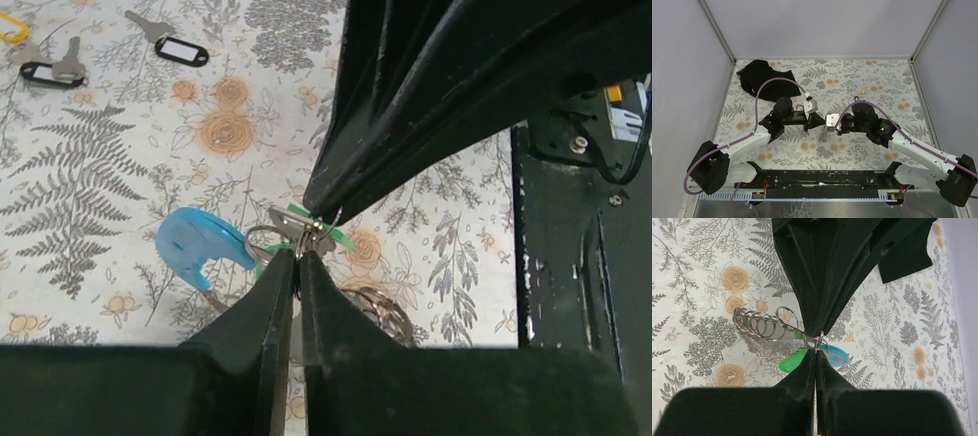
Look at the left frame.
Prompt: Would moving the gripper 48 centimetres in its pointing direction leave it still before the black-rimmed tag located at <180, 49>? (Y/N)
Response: N

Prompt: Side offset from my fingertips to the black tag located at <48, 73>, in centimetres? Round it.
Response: Best guess: 21 centimetres left.

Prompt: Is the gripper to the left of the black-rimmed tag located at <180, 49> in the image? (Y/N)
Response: N

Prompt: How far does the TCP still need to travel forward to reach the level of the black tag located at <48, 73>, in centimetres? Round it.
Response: 24 centimetres forward.

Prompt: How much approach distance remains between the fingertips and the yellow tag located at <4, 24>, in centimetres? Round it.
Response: 29 centimetres in the pointing direction.

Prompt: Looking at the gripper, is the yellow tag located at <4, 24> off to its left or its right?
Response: Confirmed: left.

